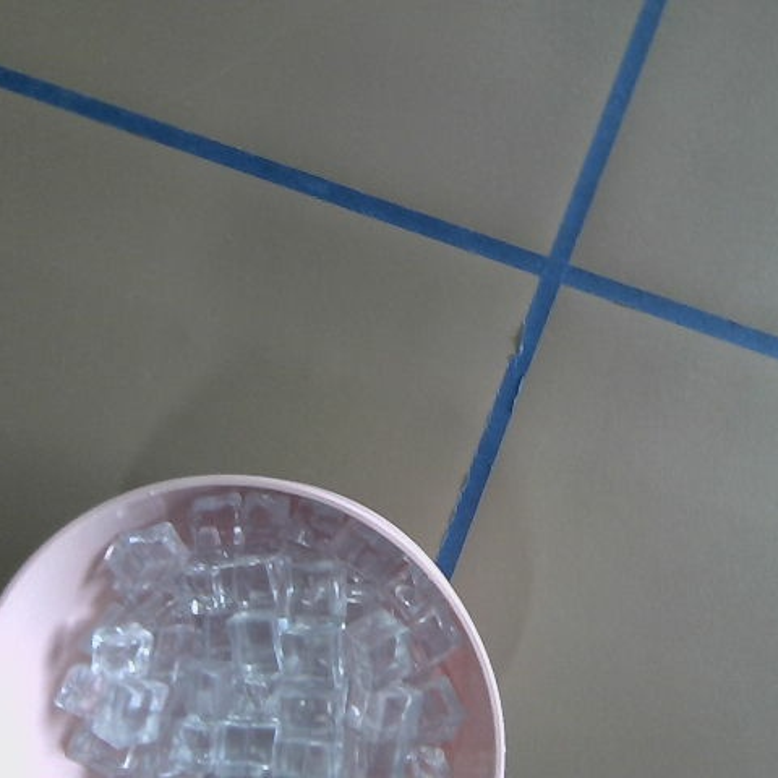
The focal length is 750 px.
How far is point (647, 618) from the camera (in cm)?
36.4
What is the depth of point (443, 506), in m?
0.37
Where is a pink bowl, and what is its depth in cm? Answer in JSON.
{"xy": [17, 733], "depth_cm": 30.0}
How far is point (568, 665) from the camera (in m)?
0.37
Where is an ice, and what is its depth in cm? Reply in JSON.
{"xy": [120, 652], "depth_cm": 31.1}
